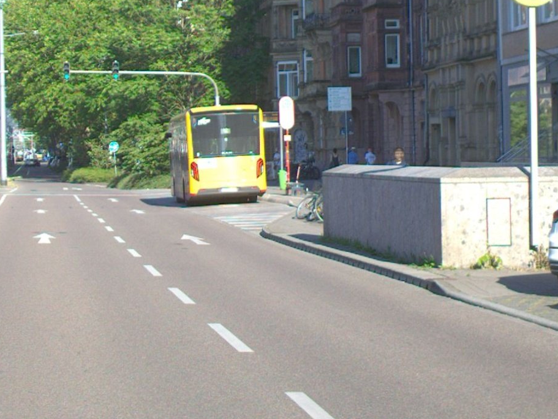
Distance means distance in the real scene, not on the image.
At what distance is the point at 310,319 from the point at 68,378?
6.00m

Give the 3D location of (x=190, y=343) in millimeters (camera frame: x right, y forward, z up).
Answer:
(-740, 17633, -1110)

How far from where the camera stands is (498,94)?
78068mm

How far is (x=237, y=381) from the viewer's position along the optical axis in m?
14.7

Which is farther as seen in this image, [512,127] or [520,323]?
[512,127]

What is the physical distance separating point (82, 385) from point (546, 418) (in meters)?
3.30

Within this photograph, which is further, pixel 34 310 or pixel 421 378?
pixel 34 310

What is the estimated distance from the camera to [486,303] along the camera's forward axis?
22.9 metres

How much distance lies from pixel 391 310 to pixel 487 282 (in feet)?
10.5

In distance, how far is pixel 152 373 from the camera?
1494 centimetres

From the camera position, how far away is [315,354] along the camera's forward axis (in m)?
16.6

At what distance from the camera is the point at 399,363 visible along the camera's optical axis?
52.5ft

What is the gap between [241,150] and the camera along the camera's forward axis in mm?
68769

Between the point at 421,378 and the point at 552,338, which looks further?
the point at 552,338

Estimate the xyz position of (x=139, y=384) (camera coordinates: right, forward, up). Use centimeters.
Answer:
(-95, 1423, -118)

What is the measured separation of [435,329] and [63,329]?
3414 millimetres

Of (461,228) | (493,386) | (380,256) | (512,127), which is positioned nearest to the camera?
(493,386)

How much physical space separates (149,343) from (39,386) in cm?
349

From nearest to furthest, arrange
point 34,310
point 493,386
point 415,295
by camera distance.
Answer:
point 493,386
point 34,310
point 415,295

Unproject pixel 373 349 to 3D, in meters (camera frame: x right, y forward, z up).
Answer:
(0.77, 17.11, -1.13)

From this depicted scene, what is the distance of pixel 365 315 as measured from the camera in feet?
68.6

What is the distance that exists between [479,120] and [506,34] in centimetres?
416

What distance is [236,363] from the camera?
15.8 m
